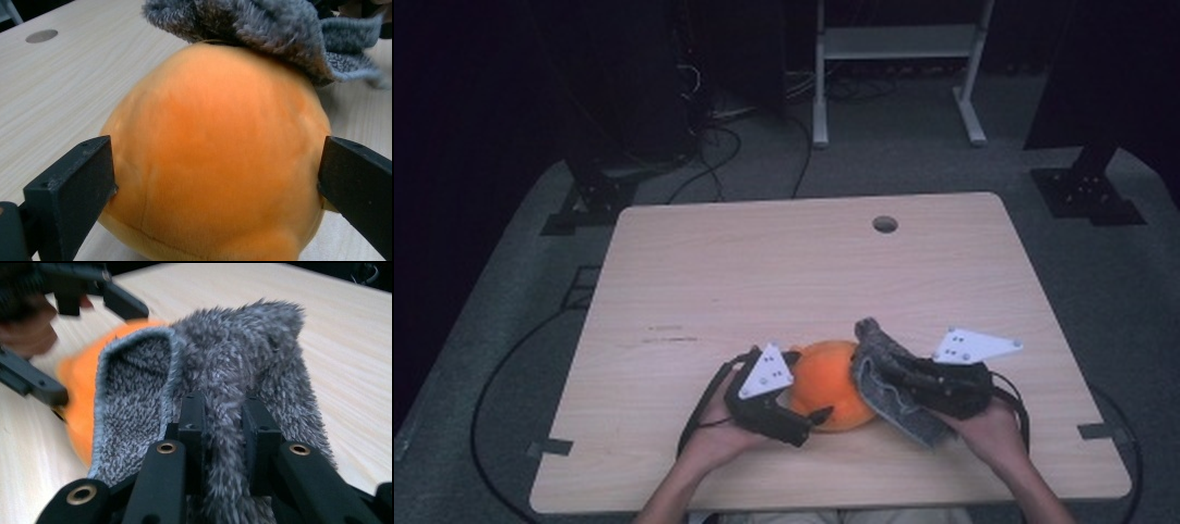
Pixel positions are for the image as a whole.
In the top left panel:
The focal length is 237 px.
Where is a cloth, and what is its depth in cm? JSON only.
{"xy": [268, 27], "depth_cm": 11.1}
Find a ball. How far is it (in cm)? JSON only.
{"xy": [220, 147], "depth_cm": 8.2}
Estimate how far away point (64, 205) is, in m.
0.060
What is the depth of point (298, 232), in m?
0.087
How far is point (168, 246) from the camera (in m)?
0.085
